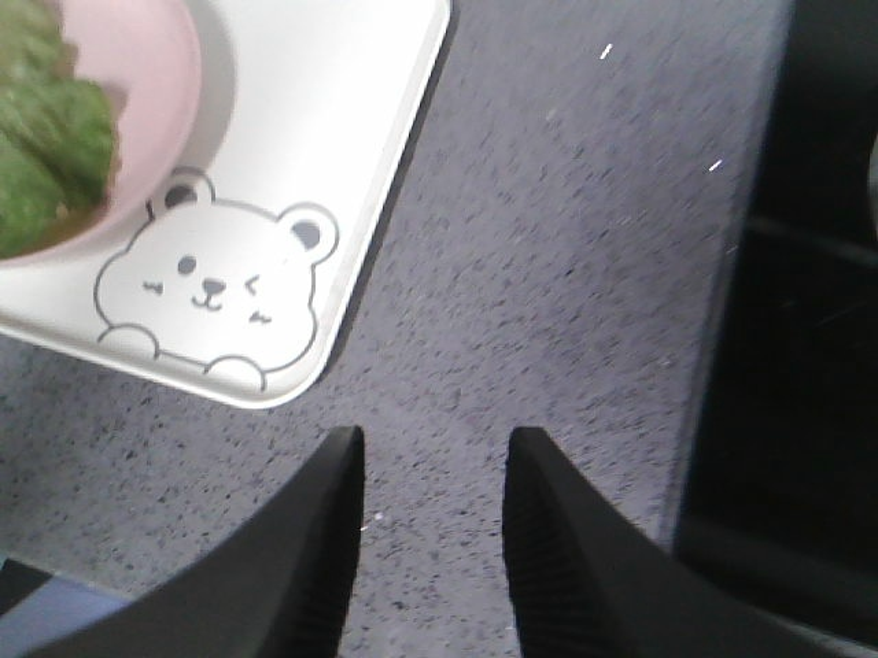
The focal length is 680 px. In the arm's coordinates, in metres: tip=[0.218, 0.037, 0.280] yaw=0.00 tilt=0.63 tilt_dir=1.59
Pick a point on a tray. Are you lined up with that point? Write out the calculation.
Tray: at (214, 294)
Going straight down, the gripper lands at: (435, 485)
Gap right in the image ≈ -0.113 m
Gap up in the image ≈ 0.092 m
Image right, in the arm's axes = (cos(yaw), sin(yaw)) = (cos(0.00), sin(0.00)) = (1.000, 0.000)
Image up, in the arm's axes = (-sin(yaw), cos(yaw)) = (0.000, 1.000)
Move = gap right * image right + gap up * image up = -0.113 * (1.000, 0.000) + 0.092 * (0.000, 1.000) = (-0.113, 0.092) m
New position = tip + move = (0.218, 0.037) + (-0.113, 0.092) = (0.105, 0.129) m
Length of the move = sqrt((-0.113)^2 + 0.092^2) = 0.146 m
Lined up (within 0.02 m)? 0.146 >= 0.02, so no
